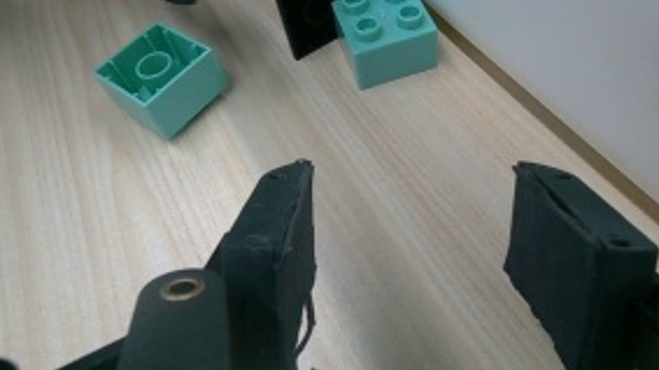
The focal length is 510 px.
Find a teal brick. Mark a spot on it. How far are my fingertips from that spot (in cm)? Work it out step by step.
Where the fingertips would meet: pixel (409, 196), depth ≈ 11.2 cm
Teal brick: pixel (161, 77), depth ≈ 17.8 cm
Ahead = object depth - fingertip depth = 17.8 - 11.2 = 6.6 cm
Right of the fingertips ≈ -8.2 cm
Down from the fingertips ≈ -3.8 cm
Straight-line distance = sqrt(ahead^2 + right^2 + down^2) = sqrt(6.6^2 + (-8.2)^2 + (-3.8)^2) = 11.2 cm
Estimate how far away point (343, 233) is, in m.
0.16
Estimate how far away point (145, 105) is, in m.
0.17
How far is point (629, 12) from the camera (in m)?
0.12
